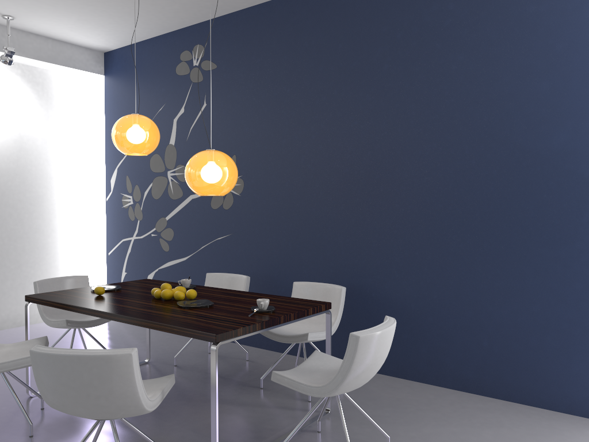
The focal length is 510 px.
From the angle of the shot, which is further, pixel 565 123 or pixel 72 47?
pixel 72 47

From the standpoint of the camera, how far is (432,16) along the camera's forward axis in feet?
13.4

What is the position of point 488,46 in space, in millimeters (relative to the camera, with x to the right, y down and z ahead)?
(1452, -1306, 3828)

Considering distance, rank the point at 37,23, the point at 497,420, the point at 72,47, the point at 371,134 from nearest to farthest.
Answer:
the point at 497,420, the point at 371,134, the point at 37,23, the point at 72,47

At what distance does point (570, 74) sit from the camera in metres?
3.50

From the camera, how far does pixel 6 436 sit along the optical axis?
323 cm

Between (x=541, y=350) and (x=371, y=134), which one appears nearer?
(x=541, y=350)

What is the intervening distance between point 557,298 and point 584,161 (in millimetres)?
964

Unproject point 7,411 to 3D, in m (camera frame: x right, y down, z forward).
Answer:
(-2.04, 1.35, 3.62)

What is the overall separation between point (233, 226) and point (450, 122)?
8.17 feet

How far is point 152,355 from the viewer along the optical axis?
4.99 m

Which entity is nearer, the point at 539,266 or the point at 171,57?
the point at 539,266

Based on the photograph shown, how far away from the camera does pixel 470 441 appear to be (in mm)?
3154

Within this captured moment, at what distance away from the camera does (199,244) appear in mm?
5747

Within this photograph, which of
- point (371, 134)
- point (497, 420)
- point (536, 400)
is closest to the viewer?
point (497, 420)

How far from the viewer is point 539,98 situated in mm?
3626

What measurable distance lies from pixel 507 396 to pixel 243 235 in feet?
9.42

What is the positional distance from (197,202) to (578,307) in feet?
12.7

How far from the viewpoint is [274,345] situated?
5.12 m

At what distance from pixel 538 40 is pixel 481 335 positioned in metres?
2.19

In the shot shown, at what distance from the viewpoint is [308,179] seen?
15.9 feet

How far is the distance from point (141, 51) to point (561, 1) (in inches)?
184

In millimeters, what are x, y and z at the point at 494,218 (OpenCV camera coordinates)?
(1503, -19, 3824)
